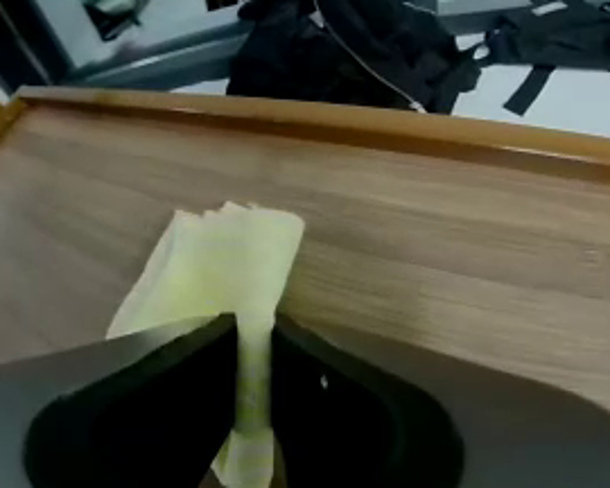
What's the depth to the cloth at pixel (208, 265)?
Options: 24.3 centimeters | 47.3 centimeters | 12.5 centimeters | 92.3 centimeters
12.5 centimeters
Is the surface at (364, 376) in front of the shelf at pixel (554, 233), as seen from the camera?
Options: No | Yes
Yes
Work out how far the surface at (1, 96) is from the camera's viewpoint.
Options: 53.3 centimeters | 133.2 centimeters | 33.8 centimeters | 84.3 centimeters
53.3 centimeters
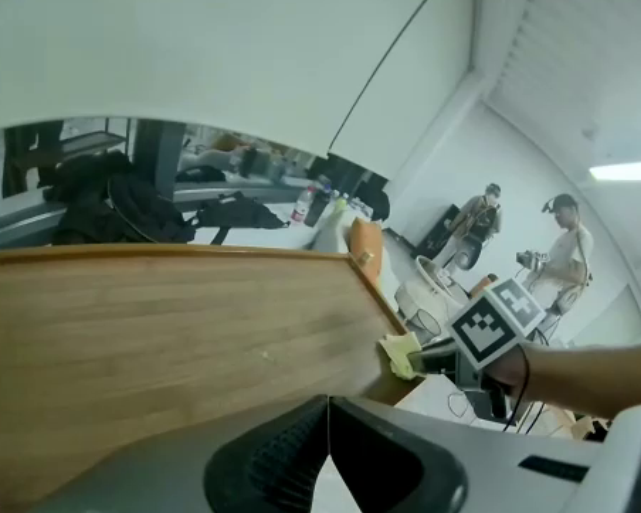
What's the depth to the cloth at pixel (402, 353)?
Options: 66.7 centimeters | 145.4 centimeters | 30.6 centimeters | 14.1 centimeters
30.6 centimeters
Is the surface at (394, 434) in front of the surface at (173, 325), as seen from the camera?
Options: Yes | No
Yes
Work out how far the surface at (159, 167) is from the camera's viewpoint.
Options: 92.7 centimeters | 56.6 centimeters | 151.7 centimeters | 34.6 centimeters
56.6 centimeters
